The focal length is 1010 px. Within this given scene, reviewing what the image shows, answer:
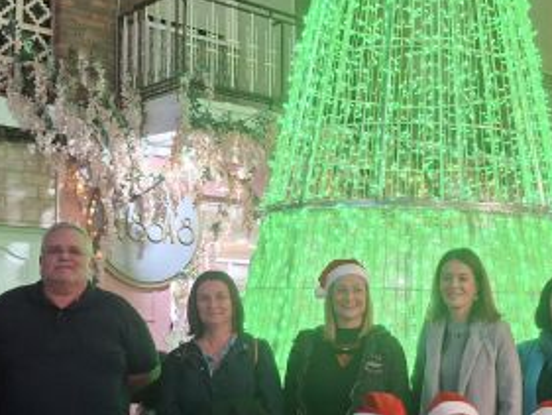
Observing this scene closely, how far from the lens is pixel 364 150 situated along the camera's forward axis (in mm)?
5304

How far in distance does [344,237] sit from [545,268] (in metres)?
1.05

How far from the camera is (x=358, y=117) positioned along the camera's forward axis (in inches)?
218

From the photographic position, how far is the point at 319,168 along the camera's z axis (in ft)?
17.2

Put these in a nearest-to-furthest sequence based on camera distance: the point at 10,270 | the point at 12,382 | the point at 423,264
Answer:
the point at 12,382
the point at 423,264
the point at 10,270

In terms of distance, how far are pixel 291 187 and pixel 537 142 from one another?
51.9 inches

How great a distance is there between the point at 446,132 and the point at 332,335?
1.81 m

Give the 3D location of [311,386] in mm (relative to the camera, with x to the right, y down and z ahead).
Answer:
(149, 748, 4194)

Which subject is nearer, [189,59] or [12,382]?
[12,382]

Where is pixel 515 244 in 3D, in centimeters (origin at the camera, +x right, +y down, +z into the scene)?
(121, 19, 500)

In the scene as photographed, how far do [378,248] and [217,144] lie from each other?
4690mm

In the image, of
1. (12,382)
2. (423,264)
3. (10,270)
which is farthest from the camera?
(10,270)

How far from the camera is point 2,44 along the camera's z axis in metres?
9.25

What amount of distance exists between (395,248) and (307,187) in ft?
1.83

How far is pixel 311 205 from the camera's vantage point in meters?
5.09

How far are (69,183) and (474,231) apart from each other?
5312mm

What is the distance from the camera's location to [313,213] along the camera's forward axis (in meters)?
5.07

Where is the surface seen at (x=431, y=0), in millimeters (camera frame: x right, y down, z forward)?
(809, -1071, 5240)

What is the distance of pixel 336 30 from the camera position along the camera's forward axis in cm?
519

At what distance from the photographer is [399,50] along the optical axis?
5.97m

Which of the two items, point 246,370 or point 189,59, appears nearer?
point 246,370

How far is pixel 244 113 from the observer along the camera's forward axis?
387 inches

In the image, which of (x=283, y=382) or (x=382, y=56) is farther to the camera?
(x=382, y=56)
